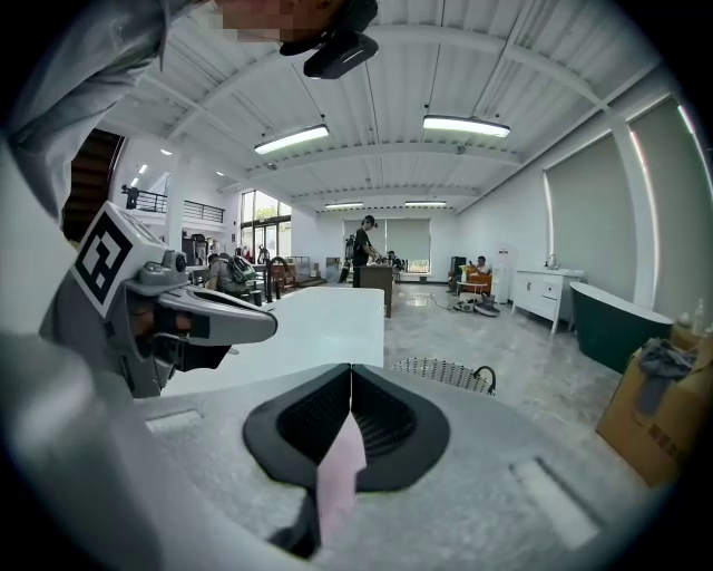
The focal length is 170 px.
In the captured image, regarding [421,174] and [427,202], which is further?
[427,202]

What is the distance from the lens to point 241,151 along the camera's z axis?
2074mm

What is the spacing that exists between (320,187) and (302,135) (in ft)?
7.837

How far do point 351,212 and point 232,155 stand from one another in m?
3.196

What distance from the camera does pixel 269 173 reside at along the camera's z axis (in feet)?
8.776

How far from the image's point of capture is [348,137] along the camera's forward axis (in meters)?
2.103

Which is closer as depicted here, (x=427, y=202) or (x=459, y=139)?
(x=459, y=139)

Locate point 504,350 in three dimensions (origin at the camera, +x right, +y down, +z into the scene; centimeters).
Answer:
(139.7, 62.1, 119.2)

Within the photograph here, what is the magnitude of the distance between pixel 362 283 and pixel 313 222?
3.291 meters

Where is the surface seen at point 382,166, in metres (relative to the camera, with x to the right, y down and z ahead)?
(0.588, -2.333, 2.946)

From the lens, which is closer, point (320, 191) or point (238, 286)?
point (238, 286)

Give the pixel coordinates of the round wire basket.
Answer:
(446, 374)

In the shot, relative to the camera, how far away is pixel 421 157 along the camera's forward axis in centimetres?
252.6

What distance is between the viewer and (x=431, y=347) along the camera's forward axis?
4.744ft

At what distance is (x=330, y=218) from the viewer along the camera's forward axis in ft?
15.142

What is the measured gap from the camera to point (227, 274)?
179.2cm

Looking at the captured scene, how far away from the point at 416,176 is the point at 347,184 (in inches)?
64.97

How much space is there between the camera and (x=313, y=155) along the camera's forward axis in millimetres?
2460
